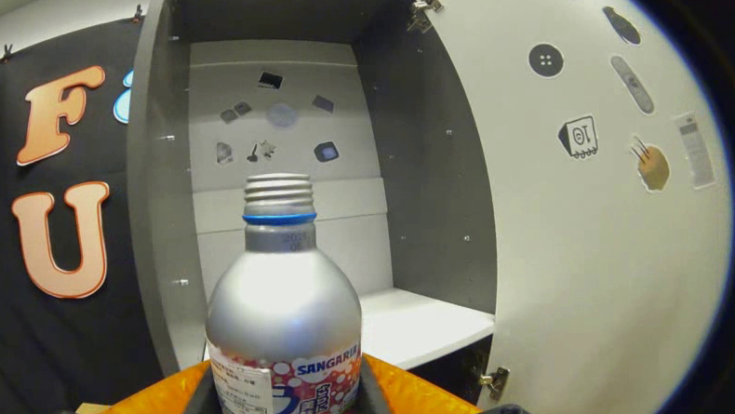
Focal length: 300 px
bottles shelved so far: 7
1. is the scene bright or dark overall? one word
Bright
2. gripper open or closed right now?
closed around a bottle
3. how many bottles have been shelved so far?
7 bottles
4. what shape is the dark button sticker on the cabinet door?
It's round, with small holes in the middle.
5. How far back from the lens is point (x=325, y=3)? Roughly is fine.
Around 43 centimetres.
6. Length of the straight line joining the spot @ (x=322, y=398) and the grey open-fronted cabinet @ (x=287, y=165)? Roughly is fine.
Around 49 centimetres.
